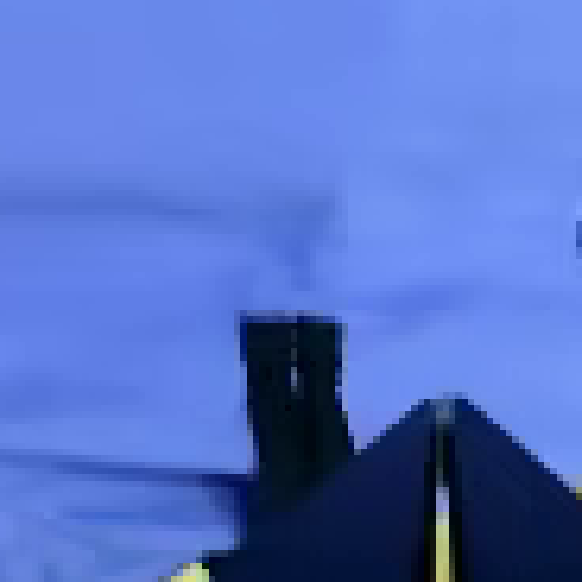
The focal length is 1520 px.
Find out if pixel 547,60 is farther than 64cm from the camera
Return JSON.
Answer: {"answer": false}
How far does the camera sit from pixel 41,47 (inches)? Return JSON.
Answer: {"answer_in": 9.8}
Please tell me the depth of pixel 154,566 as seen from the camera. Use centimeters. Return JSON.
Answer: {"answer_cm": 27.8}
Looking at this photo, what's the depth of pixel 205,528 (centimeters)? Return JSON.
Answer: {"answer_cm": 27.9}
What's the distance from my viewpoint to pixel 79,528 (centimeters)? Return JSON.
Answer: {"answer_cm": 27.1}
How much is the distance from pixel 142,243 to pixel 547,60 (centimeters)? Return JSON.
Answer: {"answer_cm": 8.8}
